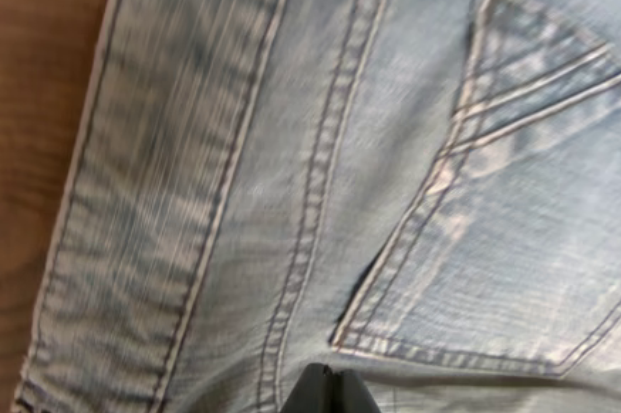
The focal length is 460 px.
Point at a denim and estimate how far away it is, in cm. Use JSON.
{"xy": [428, 178], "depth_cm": 16.8}
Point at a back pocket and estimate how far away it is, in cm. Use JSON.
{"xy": [523, 256], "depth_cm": 18.7}
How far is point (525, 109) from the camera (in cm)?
17.0
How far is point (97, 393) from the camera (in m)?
0.165
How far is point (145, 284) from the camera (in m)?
0.157
